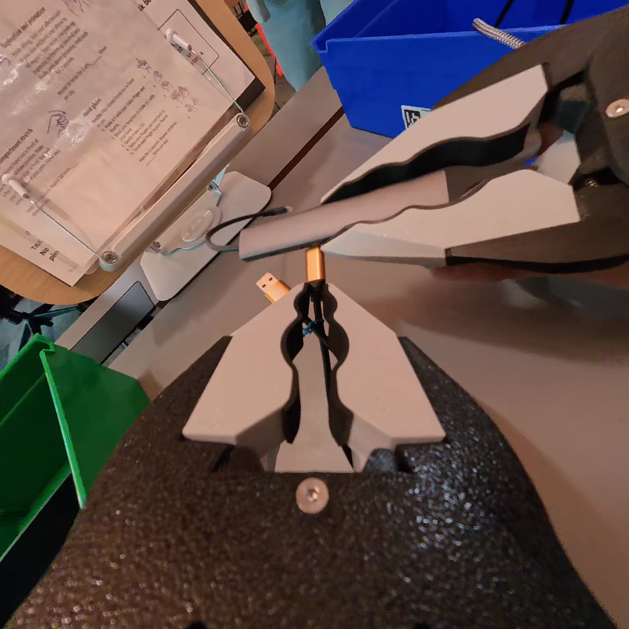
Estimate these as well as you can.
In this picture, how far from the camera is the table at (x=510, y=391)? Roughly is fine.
16 centimeters
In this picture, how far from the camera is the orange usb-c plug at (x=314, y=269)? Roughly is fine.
15 centimeters
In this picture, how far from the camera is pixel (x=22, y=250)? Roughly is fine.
23 centimeters
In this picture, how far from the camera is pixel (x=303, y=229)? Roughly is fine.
15 centimeters
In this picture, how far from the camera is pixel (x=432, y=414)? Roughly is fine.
7 centimeters
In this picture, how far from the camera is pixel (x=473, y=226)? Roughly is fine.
10 centimeters
